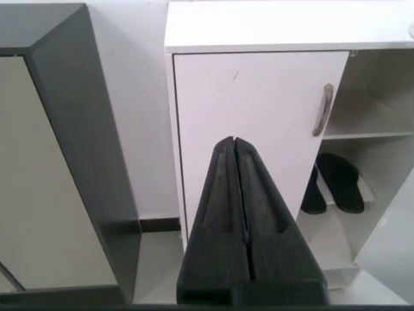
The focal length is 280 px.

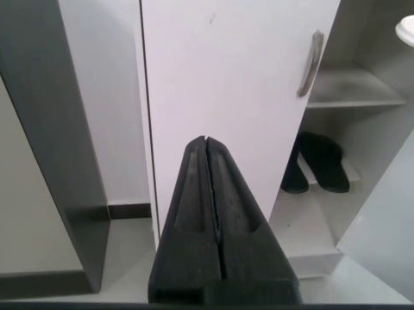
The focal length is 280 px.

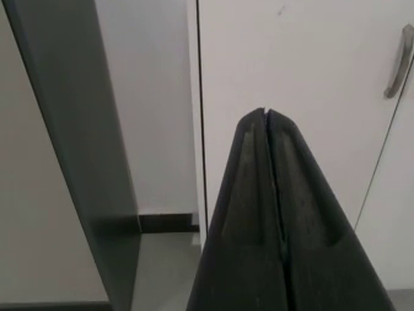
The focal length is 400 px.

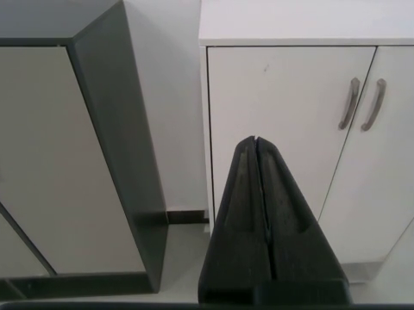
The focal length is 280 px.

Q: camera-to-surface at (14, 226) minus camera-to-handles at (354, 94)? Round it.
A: 9 inches
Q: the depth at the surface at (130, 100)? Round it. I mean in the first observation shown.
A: 29 inches
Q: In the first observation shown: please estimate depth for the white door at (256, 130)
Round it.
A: 18 inches
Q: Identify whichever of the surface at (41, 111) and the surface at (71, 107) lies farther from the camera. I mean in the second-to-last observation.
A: The surface at (71, 107)
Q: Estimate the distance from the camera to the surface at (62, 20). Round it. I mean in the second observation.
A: 22 inches
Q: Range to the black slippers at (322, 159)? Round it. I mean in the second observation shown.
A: 29 inches
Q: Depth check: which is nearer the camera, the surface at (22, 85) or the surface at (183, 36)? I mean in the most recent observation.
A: The surface at (22, 85)
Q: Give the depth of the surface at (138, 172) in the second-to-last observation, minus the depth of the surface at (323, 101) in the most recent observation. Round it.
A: 21 inches
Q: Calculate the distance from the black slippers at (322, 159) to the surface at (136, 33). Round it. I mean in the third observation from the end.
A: 22 inches
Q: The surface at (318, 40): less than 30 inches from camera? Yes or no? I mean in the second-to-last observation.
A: Yes
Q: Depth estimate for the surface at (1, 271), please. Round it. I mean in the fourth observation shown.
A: 32 inches
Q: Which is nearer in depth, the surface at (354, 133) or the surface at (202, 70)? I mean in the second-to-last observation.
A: The surface at (202, 70)
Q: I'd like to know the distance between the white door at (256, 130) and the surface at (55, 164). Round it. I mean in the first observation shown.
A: 13 inches
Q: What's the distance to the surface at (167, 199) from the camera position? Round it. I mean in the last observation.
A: 41 inches
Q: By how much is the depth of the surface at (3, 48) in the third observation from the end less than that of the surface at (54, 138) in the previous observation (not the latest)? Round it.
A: 7 inches
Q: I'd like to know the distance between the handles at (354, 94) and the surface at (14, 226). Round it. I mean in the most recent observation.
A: 30 inches
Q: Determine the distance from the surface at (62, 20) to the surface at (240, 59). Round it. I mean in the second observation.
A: 16 inches
